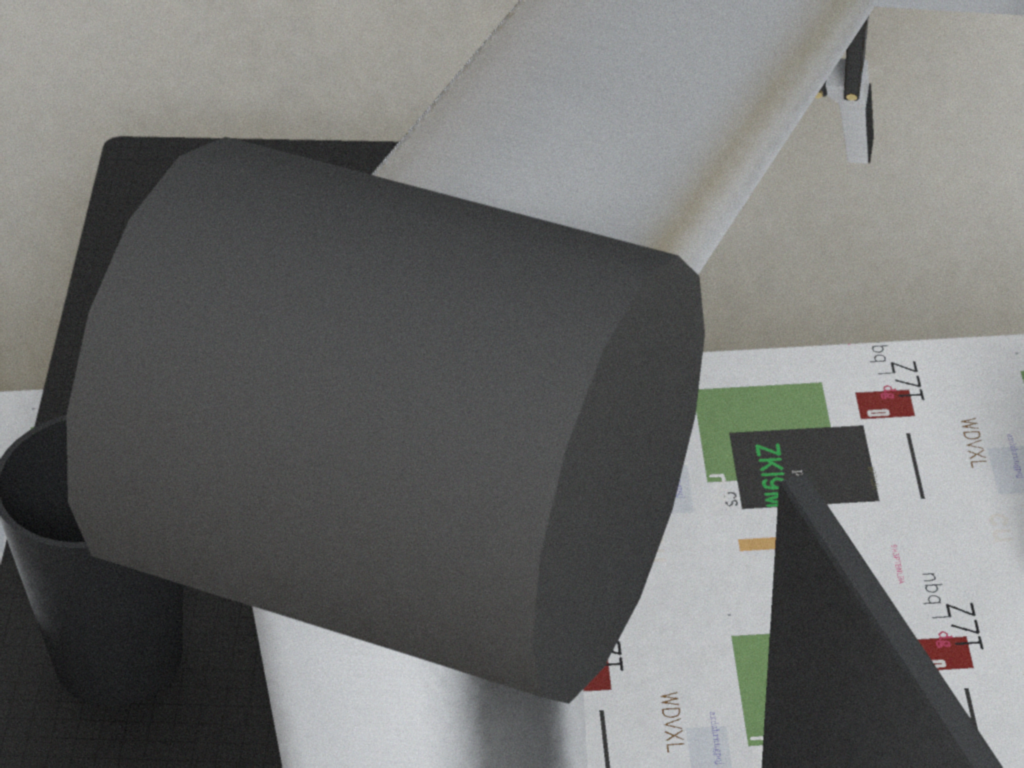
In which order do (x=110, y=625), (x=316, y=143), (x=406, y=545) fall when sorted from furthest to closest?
(x=316, y=143) → (x=110, y=625) → (x=406, y=545)

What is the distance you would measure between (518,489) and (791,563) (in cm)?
15.4

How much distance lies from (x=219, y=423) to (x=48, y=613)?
539mm

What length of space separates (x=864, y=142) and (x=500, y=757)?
0.61 m

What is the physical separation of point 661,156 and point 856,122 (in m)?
0.56

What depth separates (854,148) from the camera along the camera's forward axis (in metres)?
1.32

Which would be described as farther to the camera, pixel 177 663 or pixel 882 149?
pixel 882 149

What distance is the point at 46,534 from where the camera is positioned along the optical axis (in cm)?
122.3

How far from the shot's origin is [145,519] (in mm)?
691

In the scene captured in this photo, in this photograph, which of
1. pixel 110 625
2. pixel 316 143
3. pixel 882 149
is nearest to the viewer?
pixel 110 625

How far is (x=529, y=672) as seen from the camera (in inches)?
26.56

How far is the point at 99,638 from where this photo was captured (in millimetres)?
1194

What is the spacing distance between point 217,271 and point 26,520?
549mm

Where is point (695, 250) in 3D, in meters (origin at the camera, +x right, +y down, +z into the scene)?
(0.048, -0.035, 0.771)

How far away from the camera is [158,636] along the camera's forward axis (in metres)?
1.21

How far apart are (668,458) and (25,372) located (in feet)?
3.71

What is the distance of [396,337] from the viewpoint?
66.4cm

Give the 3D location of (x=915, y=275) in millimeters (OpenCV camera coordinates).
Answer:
(246, -66, 1804)

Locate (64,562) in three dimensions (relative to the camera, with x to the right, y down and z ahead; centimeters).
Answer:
(-17.5, 7.0, 115.7)

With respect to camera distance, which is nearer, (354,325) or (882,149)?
(354,325)

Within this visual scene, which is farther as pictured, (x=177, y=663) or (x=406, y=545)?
(x=177, y=663)

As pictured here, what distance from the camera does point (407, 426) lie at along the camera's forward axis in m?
0.66

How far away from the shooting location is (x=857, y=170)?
1744mm
